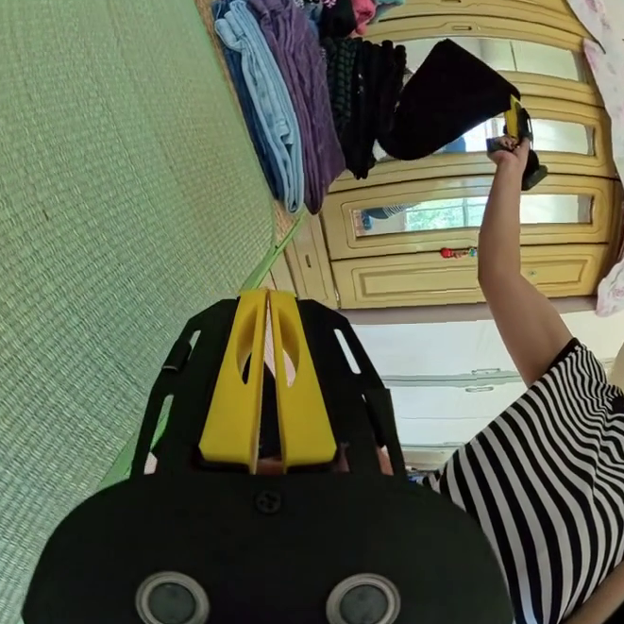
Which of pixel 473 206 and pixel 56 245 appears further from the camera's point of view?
pixel 473 206

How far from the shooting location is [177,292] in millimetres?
261

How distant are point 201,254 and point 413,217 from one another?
132.0 centimetres

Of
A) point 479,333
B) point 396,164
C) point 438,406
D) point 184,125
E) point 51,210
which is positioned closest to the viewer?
point 51,210

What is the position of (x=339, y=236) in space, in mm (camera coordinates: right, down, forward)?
(165, -430, 1490)

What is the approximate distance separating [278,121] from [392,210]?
1.073 meters

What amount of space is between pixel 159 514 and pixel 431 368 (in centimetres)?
209.0

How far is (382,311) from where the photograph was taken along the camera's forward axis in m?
1.771

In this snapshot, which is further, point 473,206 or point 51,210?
point 473,206

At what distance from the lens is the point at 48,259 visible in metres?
0.129

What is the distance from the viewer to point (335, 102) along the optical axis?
0.665 metres

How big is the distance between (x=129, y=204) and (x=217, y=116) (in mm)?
240

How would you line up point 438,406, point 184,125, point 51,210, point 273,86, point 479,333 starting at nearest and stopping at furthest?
point 51,210 < point 184,125 < point 273,86 < point 479,333 < point 438,406

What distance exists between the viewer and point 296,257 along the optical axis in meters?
1.624

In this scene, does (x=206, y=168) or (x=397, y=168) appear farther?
(x=397, y=168)

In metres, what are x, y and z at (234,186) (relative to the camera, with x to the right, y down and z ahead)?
(-0.115, -0.195, 0.370)

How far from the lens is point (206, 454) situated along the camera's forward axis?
5.9 centimetres

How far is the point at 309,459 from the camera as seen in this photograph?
0.063m

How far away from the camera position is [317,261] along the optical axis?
5.299 ft

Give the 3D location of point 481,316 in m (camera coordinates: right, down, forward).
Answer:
(1.097, 0.037, 1.540)

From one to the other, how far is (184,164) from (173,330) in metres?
0.201

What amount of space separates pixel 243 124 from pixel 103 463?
1.760 ft

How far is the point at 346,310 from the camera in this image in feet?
5.983
